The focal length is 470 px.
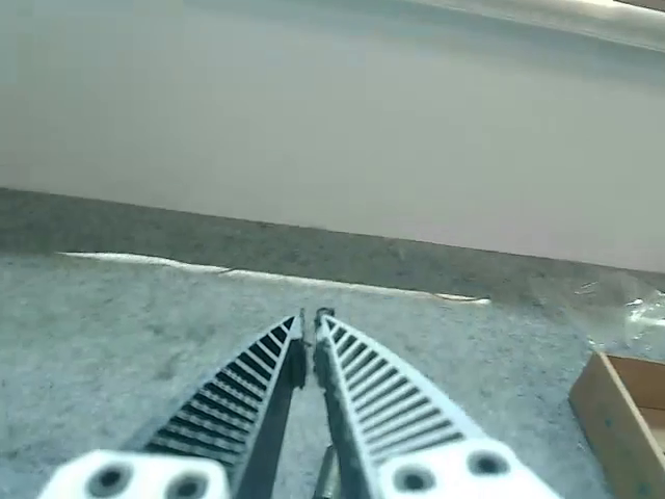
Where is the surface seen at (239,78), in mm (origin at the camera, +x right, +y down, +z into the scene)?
(-88, -160, 441)

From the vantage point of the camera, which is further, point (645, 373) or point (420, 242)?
point (420, 242)

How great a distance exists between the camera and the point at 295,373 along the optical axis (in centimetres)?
11.8

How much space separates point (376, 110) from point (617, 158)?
26.2 centimetres

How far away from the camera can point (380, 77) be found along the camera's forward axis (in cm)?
44.5

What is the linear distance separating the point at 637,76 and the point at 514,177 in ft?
0.469

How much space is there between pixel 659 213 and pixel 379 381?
566mm

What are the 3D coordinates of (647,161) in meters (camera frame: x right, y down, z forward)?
(0.334, -0.092, 0.497)

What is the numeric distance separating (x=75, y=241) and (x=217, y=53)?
0.217m

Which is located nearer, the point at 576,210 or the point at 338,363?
the point at 338,363

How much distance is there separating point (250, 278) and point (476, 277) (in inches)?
9.26

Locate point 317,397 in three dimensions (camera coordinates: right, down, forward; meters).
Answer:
(-0.011, 0.104, 0.327)

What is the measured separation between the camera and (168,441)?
0.084m

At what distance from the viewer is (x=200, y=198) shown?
50.6cm

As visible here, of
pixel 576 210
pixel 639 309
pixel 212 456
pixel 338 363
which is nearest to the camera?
pixel 212 456

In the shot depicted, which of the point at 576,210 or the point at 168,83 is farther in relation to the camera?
the point at 576,210

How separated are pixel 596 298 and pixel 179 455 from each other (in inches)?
19.70

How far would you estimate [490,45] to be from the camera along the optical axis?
0.432 m

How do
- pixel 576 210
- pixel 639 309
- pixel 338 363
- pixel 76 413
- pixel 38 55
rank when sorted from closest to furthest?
pixel 338 363 < pixel 76 413 < pixel 38 55 < pixel 639 309 < pixel 576 210

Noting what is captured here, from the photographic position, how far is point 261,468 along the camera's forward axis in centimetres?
8.9

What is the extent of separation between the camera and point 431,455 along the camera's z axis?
3.04 inches

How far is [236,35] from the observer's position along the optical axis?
1.380 feet

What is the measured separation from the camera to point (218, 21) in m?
0.414
